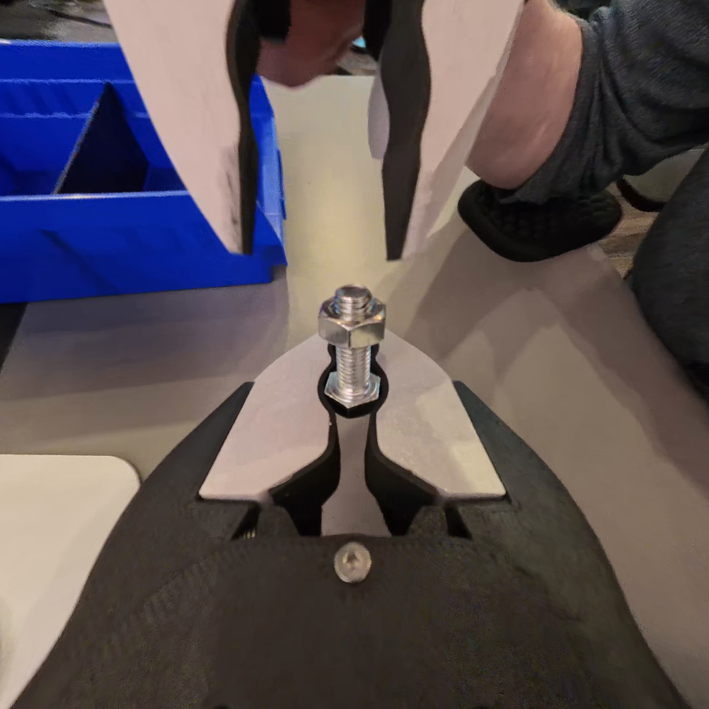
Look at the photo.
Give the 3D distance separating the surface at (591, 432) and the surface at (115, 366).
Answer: 38.1 centimetres
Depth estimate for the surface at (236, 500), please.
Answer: 6.2 centimetres
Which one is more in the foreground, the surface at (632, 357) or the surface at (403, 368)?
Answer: The surface at (403, 368)
